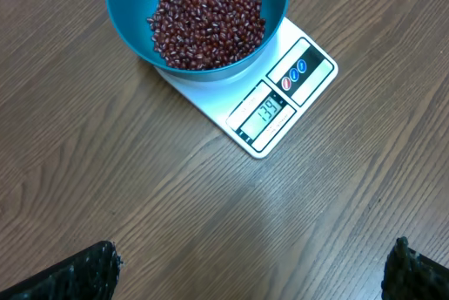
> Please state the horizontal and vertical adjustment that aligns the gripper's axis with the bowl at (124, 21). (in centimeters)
12.4 cm left, then 7.1 cm up
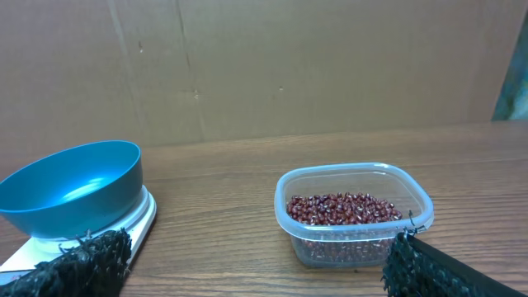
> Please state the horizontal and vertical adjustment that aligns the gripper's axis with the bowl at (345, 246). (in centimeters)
8.1 cm right, then 12.7 cm down
